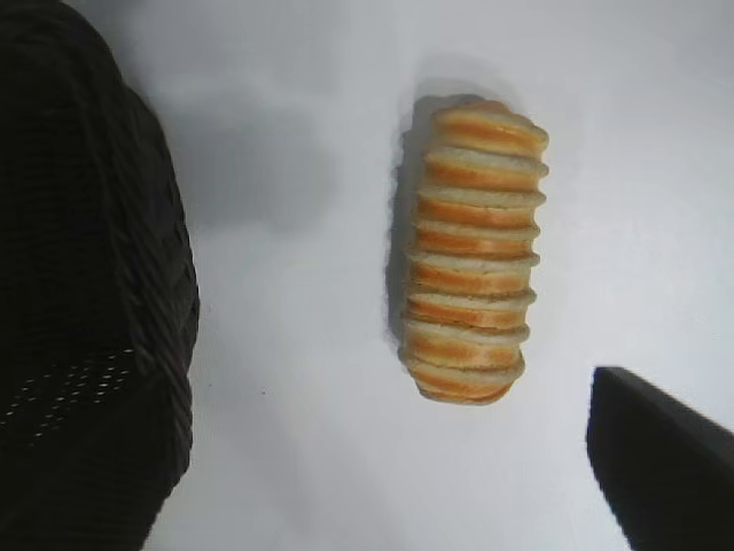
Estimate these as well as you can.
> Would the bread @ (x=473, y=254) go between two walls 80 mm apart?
Yep.
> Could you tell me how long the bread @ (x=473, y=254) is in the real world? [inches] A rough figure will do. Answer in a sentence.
The true length of the bread @ (x=473, y=254), not its pixel size, is 5 in.
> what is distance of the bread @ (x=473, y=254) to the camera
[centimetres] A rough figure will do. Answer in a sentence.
The estimated depth of the bread @ (x=473, y=254) from the camera is 26 cm.
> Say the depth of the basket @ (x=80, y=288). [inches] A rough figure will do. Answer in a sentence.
Seen from the camera, the basket @ (x=80, y=288) lies at a depth of 12 in.
